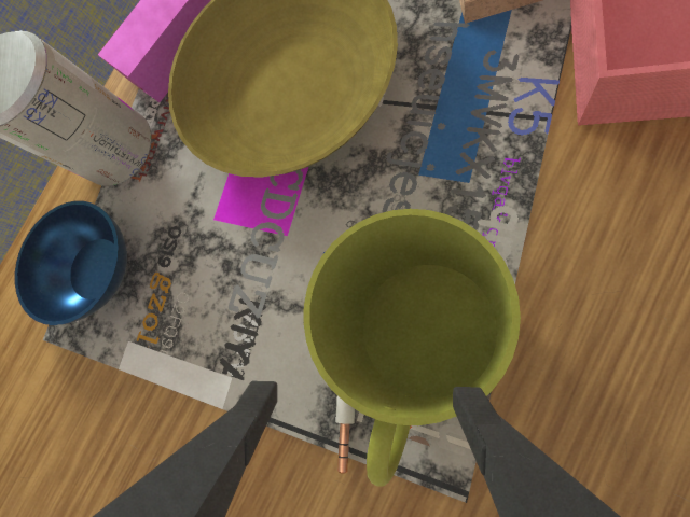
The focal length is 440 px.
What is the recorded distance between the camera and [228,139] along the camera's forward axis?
1.142ft

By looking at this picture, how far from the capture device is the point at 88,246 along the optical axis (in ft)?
1.23

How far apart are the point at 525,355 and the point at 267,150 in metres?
0.24

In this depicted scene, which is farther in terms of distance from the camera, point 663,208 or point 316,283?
point 663,208

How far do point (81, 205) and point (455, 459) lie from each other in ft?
1.10

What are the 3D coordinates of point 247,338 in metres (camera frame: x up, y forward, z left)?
(-0.059, 0.320, 0.072)

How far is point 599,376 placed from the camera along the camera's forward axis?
256 mm

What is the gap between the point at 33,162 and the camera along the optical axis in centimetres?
69.6

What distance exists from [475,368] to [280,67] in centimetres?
28.0

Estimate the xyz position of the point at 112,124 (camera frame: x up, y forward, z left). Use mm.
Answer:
(105, 341, 182)

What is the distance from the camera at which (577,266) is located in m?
0.27

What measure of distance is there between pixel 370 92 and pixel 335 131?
38 millimetres

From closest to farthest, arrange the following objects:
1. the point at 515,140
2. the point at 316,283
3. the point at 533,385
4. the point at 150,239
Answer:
1. the point at 316,283
2. the point at 533,385
3. the point at 515,140
4. the point at 150,239

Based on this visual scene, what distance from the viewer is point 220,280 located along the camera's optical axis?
13.28 inches

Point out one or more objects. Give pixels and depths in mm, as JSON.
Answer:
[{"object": "can", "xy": [67, 113], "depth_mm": 306}, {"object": "bowl", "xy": [279, 80], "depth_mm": 360}, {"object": "mug", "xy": [409, 322], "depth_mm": 287}, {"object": "plug", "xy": [344, 422], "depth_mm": 276}, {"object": "block", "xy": [151, 42], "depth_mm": 361}]

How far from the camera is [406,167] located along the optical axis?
0.32 m

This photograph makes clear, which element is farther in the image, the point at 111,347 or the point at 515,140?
the point at 111,347

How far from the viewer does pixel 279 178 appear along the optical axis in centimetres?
34.4
